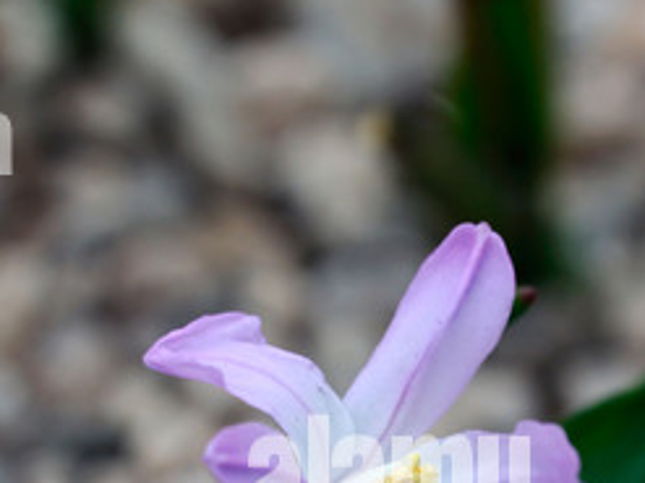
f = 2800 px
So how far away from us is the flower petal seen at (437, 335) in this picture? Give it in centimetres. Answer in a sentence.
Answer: Relative to the camera, the flower petal seen at (437, 335) sits at a depth of 19 cm.
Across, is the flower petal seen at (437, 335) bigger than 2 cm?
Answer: No
